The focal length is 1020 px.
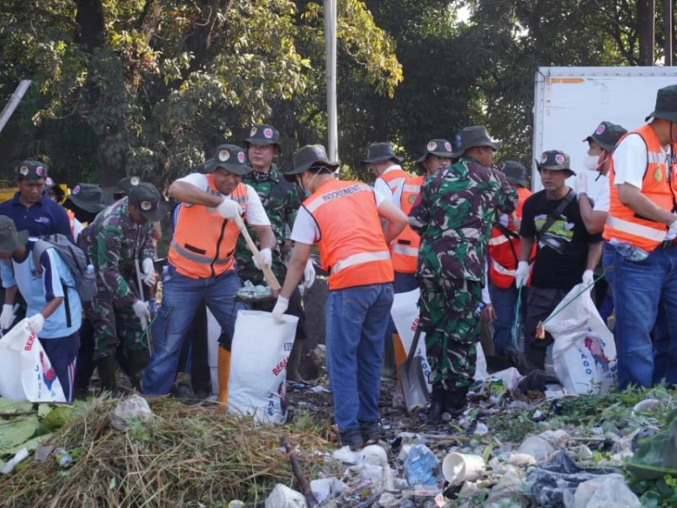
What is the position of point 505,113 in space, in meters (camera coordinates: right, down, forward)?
(3.22, -2.72, 19.63)

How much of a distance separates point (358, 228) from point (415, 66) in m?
14.1

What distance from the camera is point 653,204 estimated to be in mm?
5247

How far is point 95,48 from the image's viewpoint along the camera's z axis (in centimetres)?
1391

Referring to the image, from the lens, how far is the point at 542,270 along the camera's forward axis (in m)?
7.02

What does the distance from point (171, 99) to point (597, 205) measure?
27.3 ft

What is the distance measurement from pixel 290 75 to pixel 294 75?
66 mm

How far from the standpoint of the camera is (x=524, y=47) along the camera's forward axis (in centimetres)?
1893

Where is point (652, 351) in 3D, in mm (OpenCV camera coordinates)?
(1742, 544, 5637)

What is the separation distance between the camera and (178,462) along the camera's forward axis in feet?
14.9

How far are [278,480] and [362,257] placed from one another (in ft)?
4.98

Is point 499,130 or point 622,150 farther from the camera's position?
point 499,130

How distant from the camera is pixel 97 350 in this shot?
22.8 ft

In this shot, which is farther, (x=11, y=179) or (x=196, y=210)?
(x=11, y=179)

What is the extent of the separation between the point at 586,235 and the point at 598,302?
2.19 ft

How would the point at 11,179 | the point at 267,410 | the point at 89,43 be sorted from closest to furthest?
the point at 267,410 → the point at 89,43 → the point at 11,179

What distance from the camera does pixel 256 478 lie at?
4.65 m

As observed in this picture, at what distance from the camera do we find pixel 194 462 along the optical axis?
15.0 ft

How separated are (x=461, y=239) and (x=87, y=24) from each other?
32.8 feet

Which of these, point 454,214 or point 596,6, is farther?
point 596,6

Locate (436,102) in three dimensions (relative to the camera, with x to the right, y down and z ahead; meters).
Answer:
(1.87, -2.92, 19.51)

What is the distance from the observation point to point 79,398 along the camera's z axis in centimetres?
696

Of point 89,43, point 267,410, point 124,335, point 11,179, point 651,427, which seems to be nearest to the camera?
point 651,427
